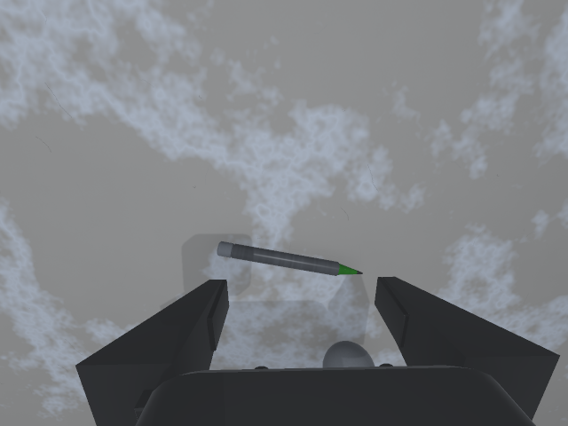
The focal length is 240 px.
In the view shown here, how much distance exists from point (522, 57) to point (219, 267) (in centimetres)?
20.6

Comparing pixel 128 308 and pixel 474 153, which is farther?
pixel 128 308

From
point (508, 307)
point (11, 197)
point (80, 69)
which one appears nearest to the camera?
point (80, 69)

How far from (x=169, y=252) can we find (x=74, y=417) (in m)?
0.20

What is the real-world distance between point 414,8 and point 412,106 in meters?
0.04

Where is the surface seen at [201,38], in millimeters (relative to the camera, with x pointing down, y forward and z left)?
(-86, 118, 41)

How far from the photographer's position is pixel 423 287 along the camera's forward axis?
170 millimetres

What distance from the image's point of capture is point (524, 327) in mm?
183

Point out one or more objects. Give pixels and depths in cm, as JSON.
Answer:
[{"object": "pen", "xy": [283, 259], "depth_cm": 15.0}]

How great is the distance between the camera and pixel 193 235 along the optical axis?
6.04 inches

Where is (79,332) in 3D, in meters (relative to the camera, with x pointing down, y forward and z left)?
(0.089, 0.179, 0.153)

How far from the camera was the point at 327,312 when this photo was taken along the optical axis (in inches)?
6.92

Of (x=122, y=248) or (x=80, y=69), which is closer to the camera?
(x=80, y=69)

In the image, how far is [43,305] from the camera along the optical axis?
0.558 feet

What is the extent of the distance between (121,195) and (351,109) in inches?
5.64

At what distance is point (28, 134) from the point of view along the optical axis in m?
0.13

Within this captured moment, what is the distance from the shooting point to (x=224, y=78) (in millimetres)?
124

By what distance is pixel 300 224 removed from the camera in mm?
152
